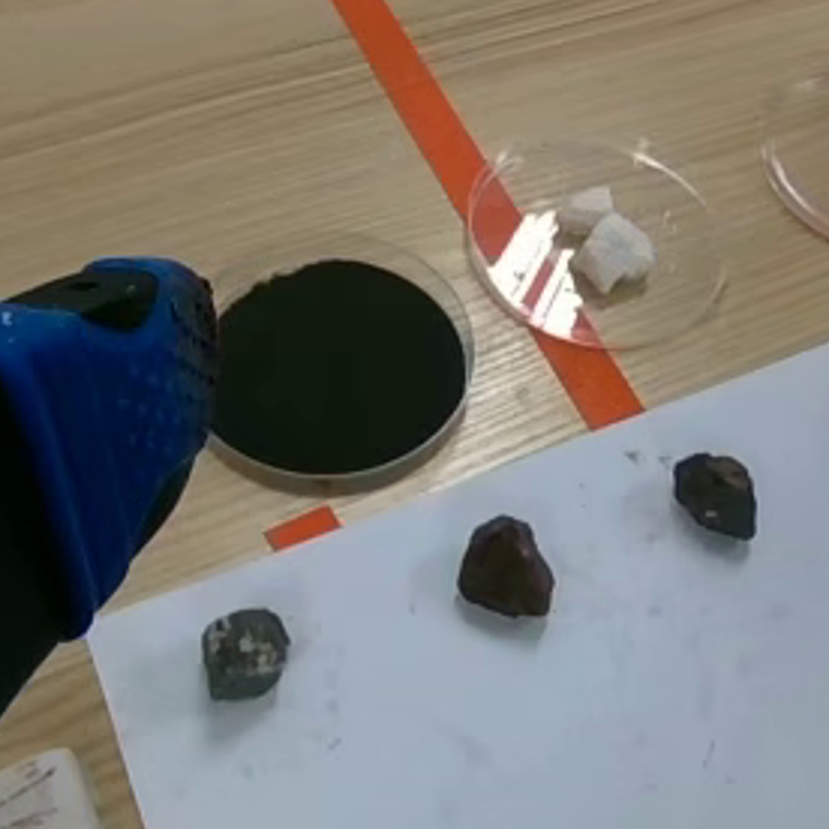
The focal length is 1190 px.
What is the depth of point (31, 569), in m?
0.091
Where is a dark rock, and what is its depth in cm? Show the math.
Position in the image: (244, 647)
Edges: (246, 611), (246, 698)
Apparent size = 698 − 611 = 87 px
True size ≈ 2.2 cm
Depth = focal length × true size / apparent size = 1190 × 2.2 / 87 = 30.1 cm
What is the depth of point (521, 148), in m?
0.433
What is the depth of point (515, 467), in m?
0.356
